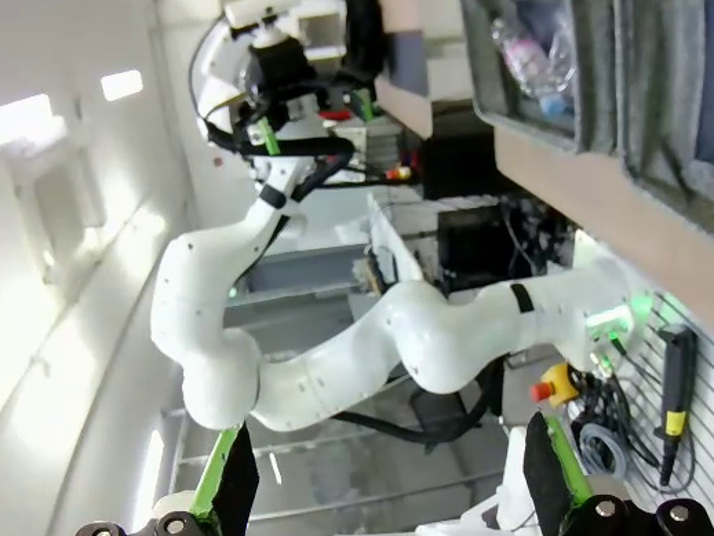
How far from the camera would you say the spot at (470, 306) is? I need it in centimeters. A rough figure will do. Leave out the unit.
75

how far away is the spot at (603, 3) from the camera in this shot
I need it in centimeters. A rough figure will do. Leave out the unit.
43

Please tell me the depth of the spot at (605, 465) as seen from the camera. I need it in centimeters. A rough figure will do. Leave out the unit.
80

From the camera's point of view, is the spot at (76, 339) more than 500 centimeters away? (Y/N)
N

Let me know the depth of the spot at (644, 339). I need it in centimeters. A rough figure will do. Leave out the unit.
70

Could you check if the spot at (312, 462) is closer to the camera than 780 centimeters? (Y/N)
Y

